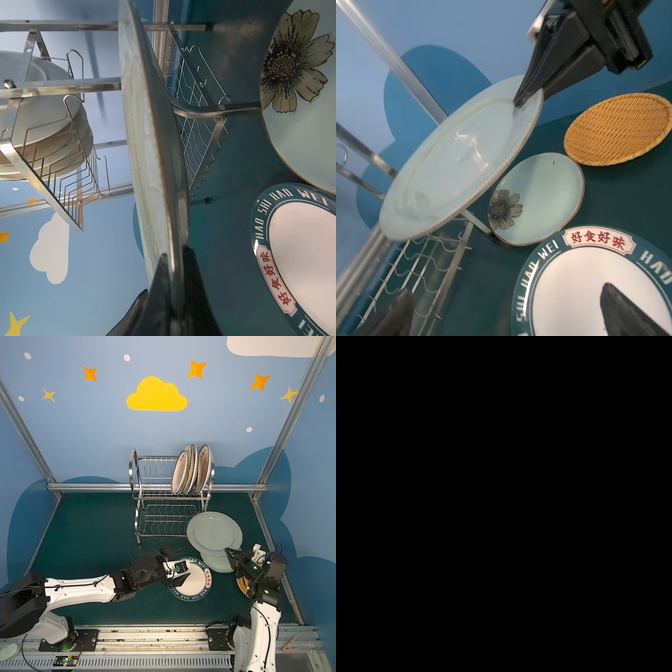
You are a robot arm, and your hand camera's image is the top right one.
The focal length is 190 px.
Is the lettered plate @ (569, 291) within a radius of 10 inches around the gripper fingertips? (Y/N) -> Y
